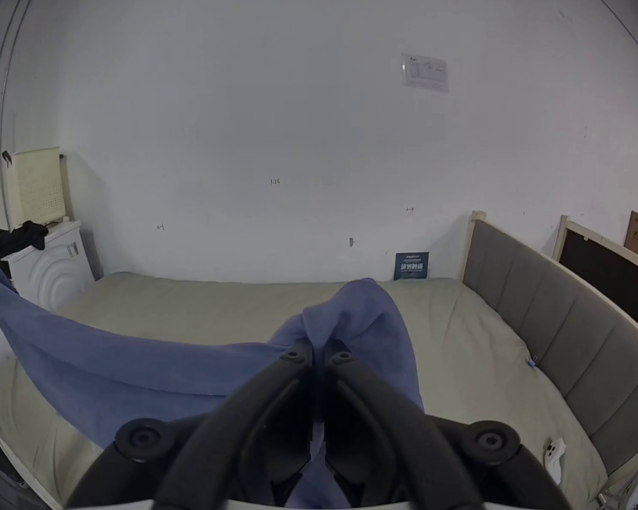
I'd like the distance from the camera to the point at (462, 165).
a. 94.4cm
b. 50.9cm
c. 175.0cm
a
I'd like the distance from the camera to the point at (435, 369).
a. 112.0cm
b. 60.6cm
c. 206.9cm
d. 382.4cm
b
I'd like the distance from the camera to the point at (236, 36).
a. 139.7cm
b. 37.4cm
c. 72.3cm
c
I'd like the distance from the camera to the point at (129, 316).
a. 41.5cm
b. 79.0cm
b
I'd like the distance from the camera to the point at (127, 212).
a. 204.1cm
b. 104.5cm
b
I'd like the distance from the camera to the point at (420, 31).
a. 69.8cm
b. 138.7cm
a
